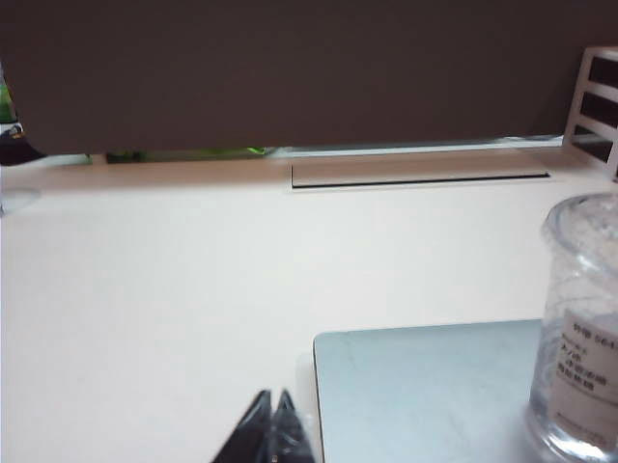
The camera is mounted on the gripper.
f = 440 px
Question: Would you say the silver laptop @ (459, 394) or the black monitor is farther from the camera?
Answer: the black monitor

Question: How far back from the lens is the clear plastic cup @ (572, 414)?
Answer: 21 cm

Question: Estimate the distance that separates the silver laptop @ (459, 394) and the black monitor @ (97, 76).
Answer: 65 cm

